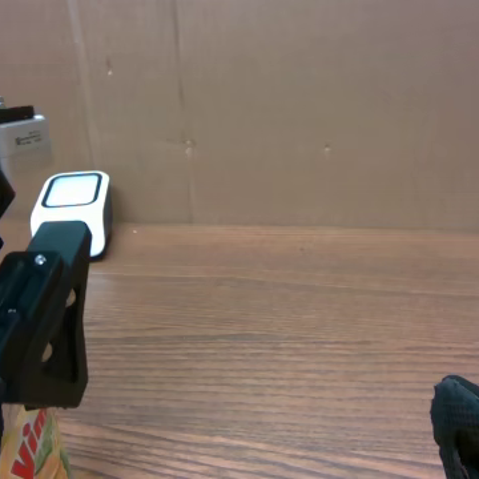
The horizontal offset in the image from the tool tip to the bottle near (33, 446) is 9.0 cm left.
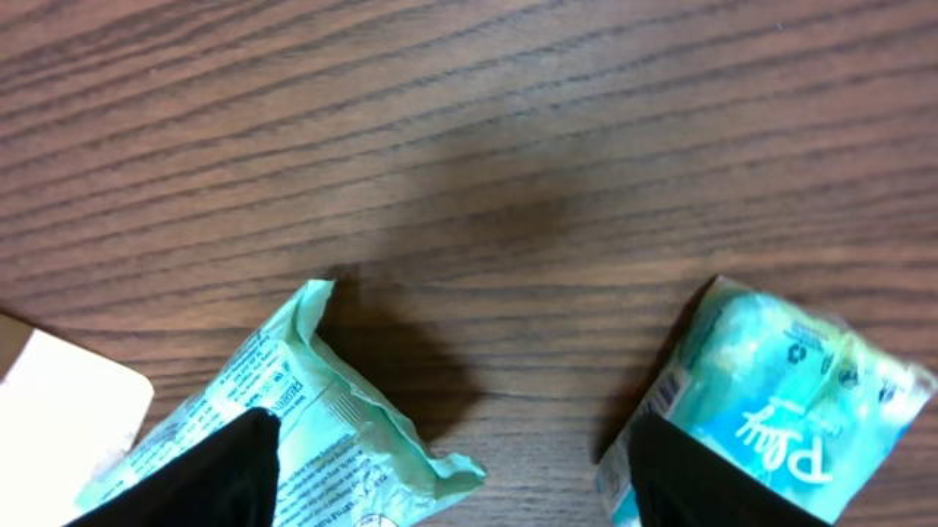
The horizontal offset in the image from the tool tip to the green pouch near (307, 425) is 4.1 cm left.
